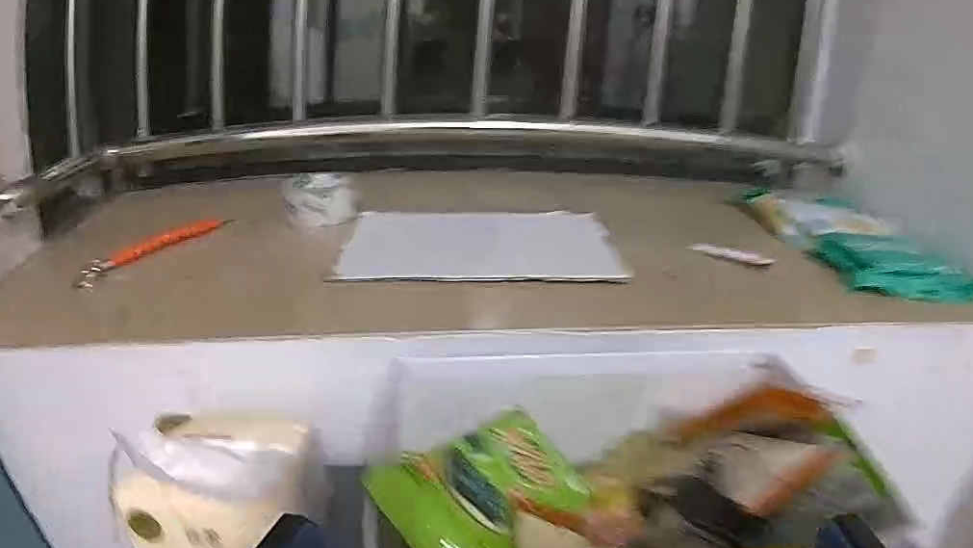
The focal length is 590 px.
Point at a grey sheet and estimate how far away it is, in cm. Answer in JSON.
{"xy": [480, 249], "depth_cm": 57.2}
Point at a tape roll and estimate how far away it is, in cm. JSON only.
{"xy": [317, 201], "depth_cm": 59.9}
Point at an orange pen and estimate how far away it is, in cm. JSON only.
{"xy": [151, 247], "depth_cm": 51.4}
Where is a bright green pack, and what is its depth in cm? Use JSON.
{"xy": [480, 500], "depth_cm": 29.1}
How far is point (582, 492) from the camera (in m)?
0.359
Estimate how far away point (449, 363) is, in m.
0.390
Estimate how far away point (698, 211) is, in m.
0.797
